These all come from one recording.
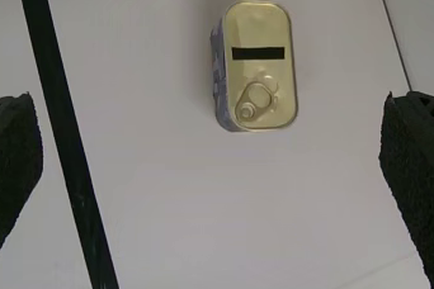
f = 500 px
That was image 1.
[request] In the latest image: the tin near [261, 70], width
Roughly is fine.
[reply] approximately 6 centimeters
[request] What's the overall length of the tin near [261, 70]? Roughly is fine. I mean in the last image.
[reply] approximately 10 centimeters
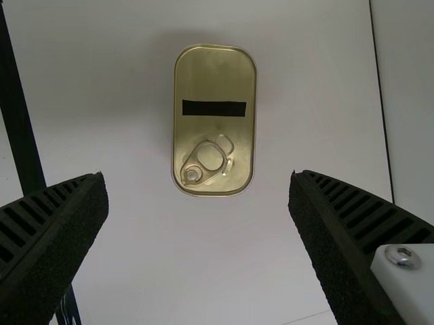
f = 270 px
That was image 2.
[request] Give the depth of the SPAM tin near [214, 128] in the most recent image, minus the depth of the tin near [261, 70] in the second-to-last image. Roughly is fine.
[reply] -20 centimeters
